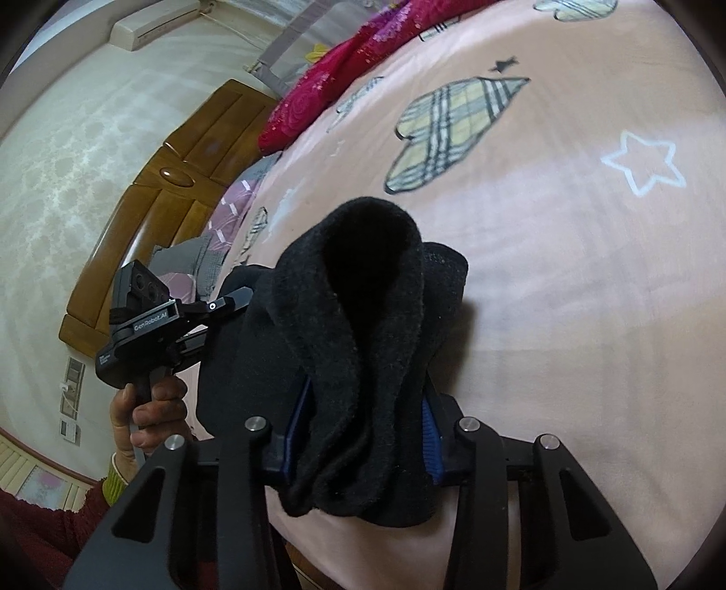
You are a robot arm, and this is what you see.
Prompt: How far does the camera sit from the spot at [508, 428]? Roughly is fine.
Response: 10 cm

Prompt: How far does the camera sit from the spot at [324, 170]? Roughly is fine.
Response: 46 cm

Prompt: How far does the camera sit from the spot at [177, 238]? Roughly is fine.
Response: 100 cm

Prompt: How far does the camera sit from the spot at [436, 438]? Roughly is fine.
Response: 7 cm

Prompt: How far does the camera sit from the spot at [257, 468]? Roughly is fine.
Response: 6 cm

